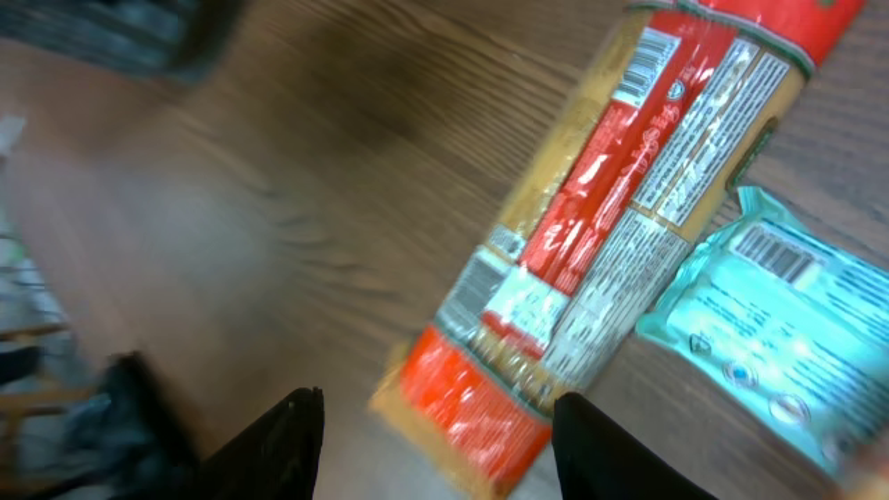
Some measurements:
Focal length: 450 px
how much further does the gripper need to advance to be level with the mint-green packet
Use centimetres. Just the number.
7.9

Does the end effector have to travel left to line up with the mint-green packet?
Nope

